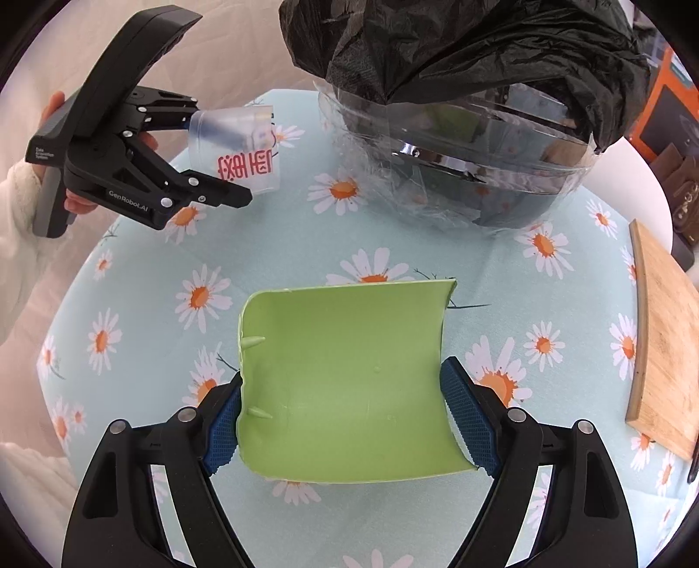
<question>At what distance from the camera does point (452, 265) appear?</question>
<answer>7.2 in from the camera.</answer>
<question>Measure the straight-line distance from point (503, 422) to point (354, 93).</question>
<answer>Roughly 6.1 in.</answer>
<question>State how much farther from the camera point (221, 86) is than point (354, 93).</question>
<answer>It's 12.9 in farther away.</answer>
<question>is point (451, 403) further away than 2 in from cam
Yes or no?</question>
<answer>yes</answer>
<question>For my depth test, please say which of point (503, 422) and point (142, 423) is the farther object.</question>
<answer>Point (142, 423) is the farther one.</answer>
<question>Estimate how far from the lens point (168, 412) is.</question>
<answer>Depth: 5.8 in.</answer>
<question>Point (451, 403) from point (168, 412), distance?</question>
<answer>Roughly 7.2 in in a straight line.</answer>
